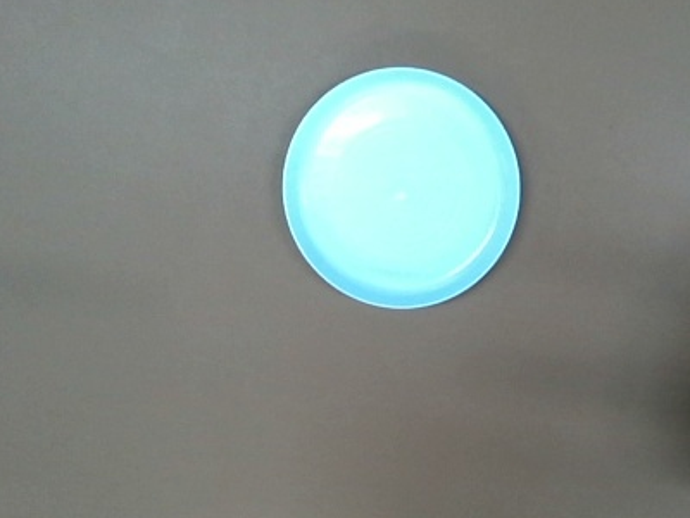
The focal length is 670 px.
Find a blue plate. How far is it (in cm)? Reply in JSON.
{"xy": [399, 185], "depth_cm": 52.9}
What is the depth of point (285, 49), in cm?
51.7
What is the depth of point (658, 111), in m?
0.522
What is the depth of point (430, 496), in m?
0.599
